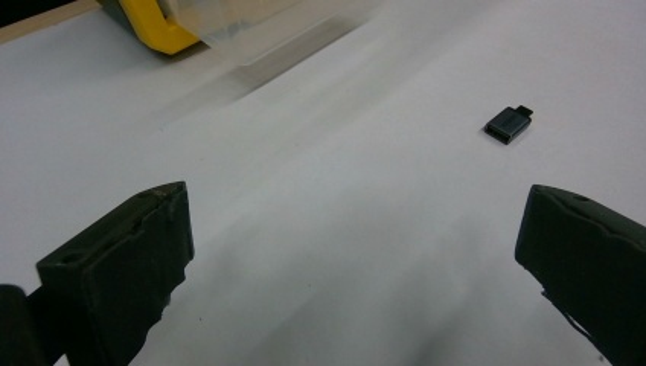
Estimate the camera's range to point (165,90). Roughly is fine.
About 22 cm from the camera.
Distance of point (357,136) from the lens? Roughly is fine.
18 cm from the camera.
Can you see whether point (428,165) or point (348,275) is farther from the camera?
Point (428,165).
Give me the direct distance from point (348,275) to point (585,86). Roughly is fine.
Just about 18 cm.
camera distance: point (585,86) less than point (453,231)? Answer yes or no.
No.
